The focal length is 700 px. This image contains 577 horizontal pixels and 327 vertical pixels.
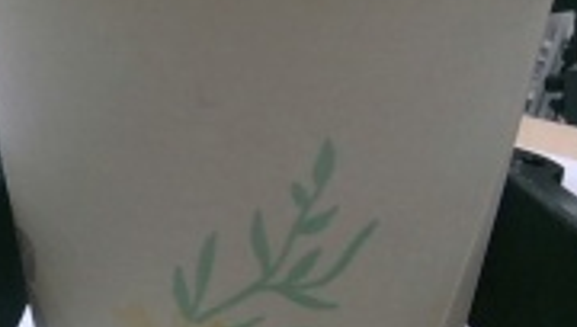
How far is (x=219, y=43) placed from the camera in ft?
0.200

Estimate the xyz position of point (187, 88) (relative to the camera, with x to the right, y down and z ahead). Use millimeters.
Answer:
(-9, -7, 63)

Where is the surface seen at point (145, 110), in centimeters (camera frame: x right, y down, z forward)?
(-1.3, -0.5, 6.4)

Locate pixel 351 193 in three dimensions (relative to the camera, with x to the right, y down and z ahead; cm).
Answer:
(0.6, 0.3, 7.0)

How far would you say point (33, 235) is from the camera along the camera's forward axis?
80 millimetres

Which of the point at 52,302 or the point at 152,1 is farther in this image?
the point at 52,302

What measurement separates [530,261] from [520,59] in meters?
0.029

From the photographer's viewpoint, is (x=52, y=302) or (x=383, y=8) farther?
(x=52, y=302)

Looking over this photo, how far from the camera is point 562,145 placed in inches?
20.16

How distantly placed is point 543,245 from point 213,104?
1.88 inches

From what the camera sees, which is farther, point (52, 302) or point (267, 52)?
point (52, 302)

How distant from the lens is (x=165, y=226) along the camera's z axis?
0.070m

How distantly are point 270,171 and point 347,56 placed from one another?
0.50 inches

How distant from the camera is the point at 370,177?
0.070 metres

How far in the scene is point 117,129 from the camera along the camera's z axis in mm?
66

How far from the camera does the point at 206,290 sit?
7.3 centimetres

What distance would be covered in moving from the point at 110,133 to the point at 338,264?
27mm

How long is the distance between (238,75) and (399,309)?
0.111ft

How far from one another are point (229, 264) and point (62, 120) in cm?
2.3

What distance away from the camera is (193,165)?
6.6cm

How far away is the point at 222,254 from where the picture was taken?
71 mm
